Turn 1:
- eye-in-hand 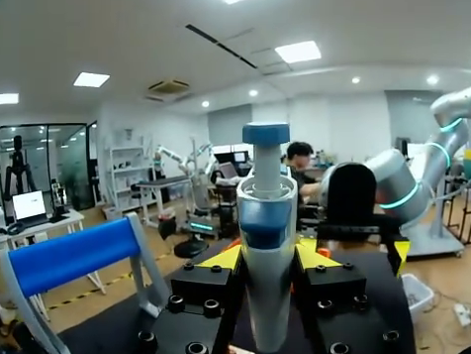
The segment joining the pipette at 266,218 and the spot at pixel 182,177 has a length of 3.87 m.
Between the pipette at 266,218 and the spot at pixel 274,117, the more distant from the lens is the spot at pixel 274,117.
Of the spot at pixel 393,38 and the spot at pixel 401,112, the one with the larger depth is the spot at pixel 401,112.
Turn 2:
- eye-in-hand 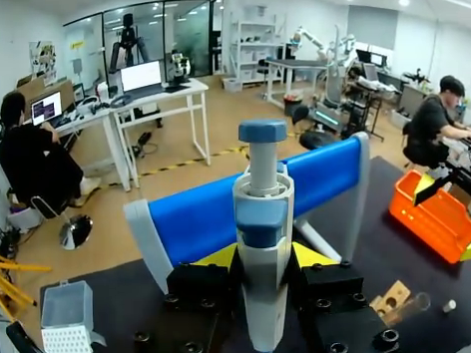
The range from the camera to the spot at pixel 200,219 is 0.18 m.
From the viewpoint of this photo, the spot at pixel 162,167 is 2.01 m away.
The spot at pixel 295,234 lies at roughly 0.45 m from the camera.
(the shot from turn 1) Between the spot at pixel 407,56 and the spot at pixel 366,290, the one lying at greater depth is the spot at pixel 407,56.
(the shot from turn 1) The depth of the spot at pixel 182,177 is 3.81 m.
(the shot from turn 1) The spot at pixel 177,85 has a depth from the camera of 3.93 m.
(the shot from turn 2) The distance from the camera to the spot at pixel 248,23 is 3.53 m.
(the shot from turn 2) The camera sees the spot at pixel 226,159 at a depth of 2.08 m.
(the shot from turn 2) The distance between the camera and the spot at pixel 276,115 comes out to 2.96 m.
